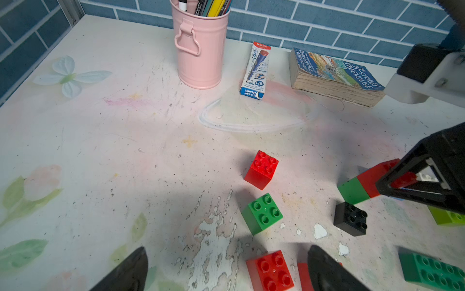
Report the pink pen cup's offset above or below the gripper's aim line in the tool frame. Answer in inches. No need to be exact. Answer in a sentence.

Measured in the wrist cam image, the pink pen cup's vertical distance from the end effector's aim line is 5 inches up.

distance left right from fingers to the green square seen at [354, 194] (inches)? No need to be exact. Answer in a sentence.

Measured sideways from the fingers, the position of the green square seen at [354, 194] is 7 inches right.

The small green brick seen at [260, 213] is on the left or the right of the end effector? Answer in a sentence.

The lateral correction needed for the small green brick seen at [260, 213] is to the right.

can u tell if the pink pen cup is left or right of gripper
Answer in a sentence.

To center on the pink pen cup, the arm must translate left.

